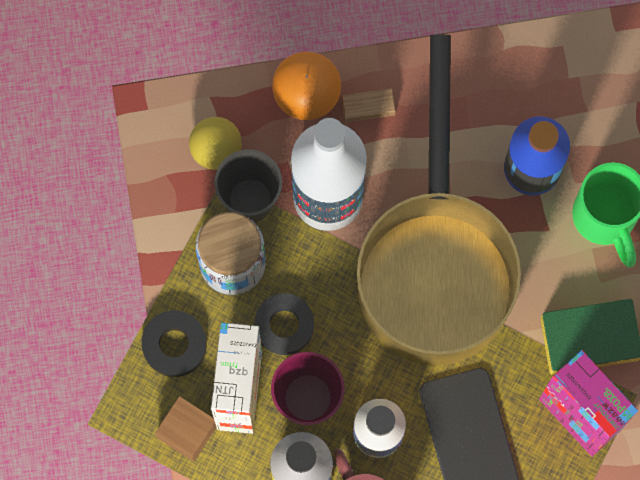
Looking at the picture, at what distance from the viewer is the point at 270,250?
2.994 m

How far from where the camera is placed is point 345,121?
301.5cm

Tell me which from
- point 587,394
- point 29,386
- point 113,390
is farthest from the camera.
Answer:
point 29,386

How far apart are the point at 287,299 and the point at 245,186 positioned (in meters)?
0.135

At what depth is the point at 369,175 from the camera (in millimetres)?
3010

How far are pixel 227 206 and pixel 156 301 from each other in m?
0.147

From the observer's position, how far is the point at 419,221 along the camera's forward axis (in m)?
2.996

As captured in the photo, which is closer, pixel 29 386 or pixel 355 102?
pixel 355 102

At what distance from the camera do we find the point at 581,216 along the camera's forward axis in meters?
2.939

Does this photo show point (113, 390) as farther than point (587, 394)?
Yes

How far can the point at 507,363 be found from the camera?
9.748 ft

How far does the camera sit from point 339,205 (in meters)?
2.873

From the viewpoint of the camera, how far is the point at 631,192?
2981 millimetres

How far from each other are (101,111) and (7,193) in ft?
0.550

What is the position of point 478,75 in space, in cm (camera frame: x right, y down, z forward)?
(17.2, -17.9, 303.2)

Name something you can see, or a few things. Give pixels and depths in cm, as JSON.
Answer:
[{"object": "ball", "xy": [214, 141], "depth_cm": 295.9}]

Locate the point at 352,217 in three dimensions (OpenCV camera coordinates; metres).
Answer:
(0.035, -0.024, 2.980)

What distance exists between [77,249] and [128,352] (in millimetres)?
760
